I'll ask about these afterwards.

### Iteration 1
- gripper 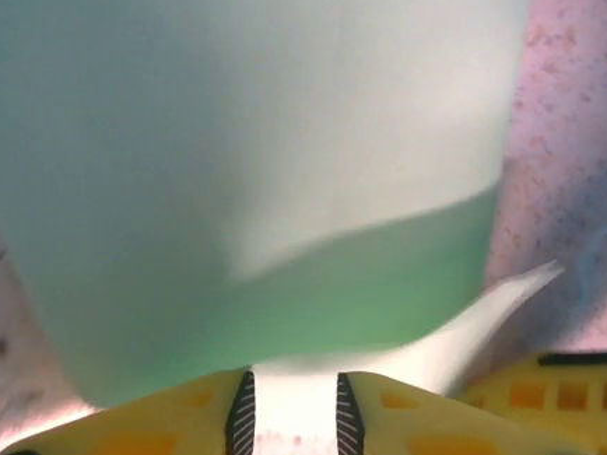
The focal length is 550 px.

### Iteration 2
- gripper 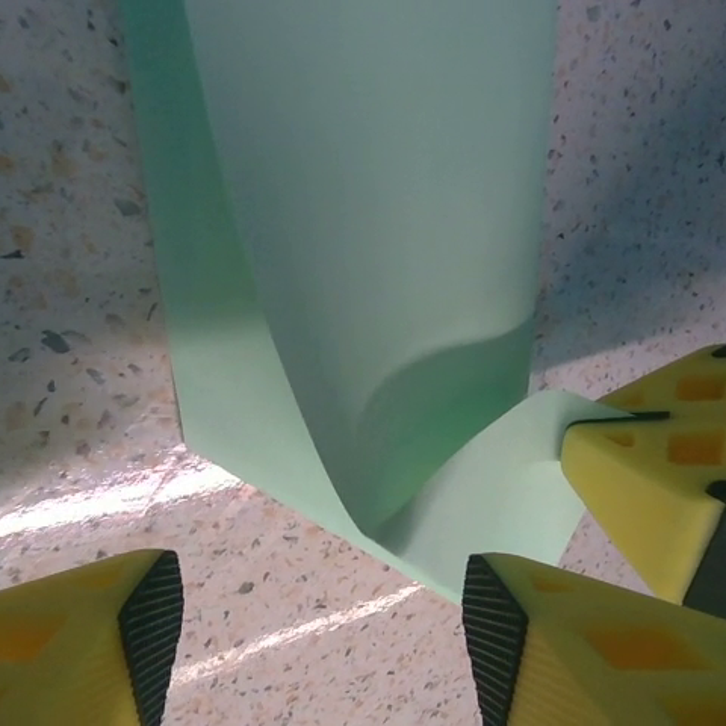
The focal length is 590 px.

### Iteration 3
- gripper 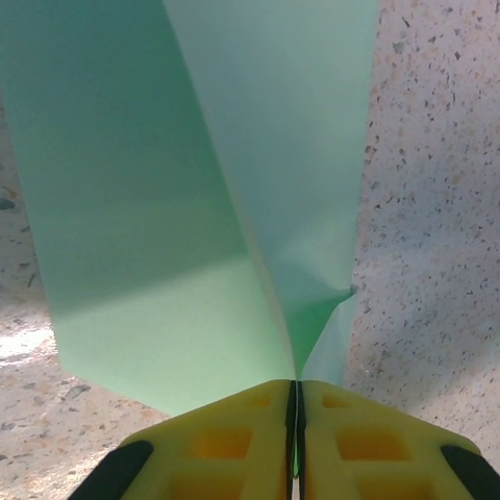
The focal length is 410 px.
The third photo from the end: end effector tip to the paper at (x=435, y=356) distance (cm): 6.5

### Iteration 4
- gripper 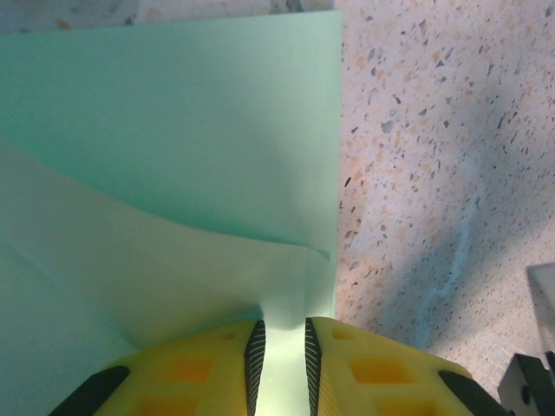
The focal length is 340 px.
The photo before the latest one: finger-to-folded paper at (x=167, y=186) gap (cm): 6.1
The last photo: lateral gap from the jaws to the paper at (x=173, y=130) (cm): 2.0 to the left
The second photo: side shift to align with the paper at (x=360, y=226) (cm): 0.7 to the right
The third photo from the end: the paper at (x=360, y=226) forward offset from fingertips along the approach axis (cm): 5.3
